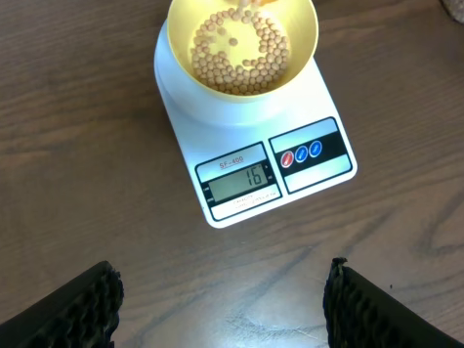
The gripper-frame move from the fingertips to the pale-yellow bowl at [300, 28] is 6 centimetres to the right, 6 centimetres up and 22 centimetres forward.
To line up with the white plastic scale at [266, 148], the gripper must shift right.
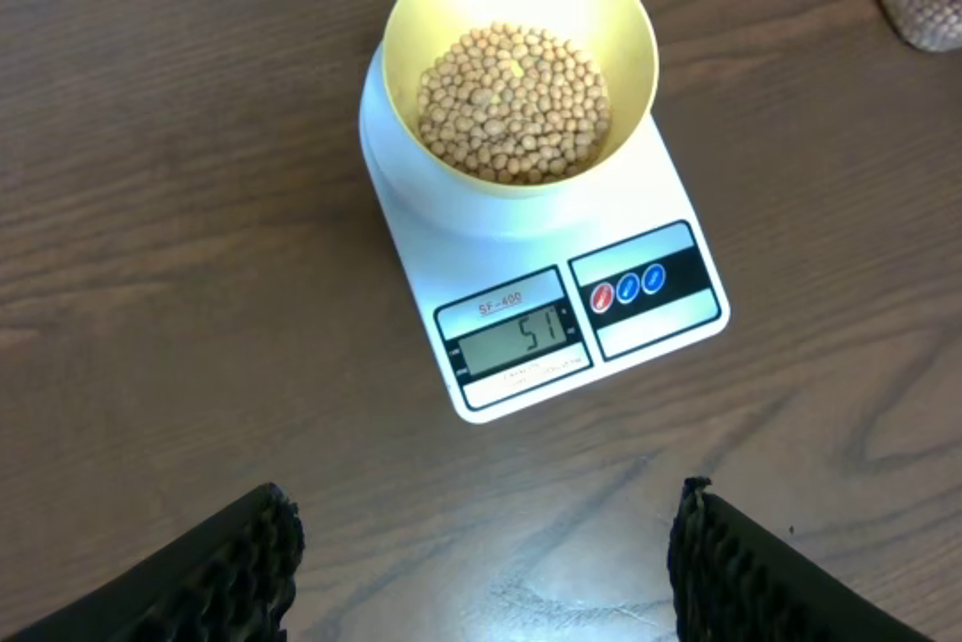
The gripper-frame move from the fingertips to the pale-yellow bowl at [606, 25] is 5 centimetres to the right, 8 centimetres up and 23 centimetres forward.
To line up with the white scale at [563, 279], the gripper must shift right.
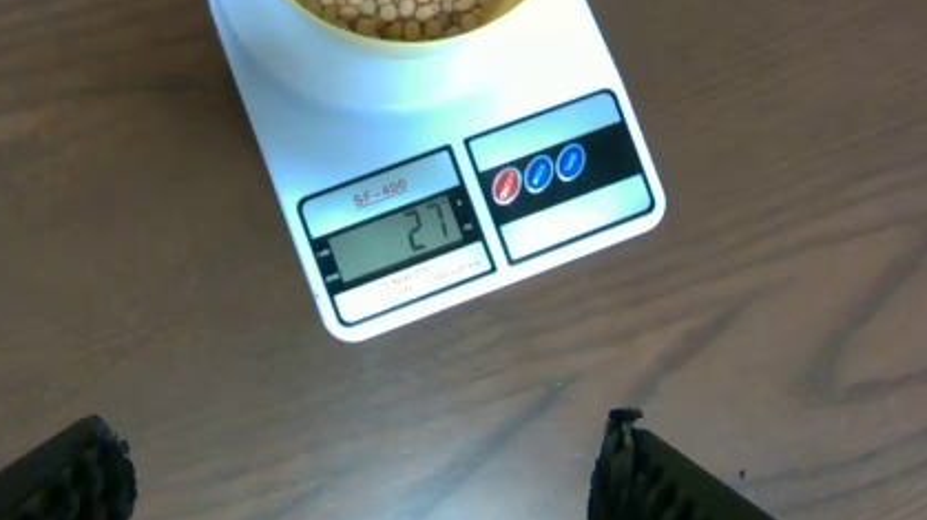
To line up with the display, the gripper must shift right.
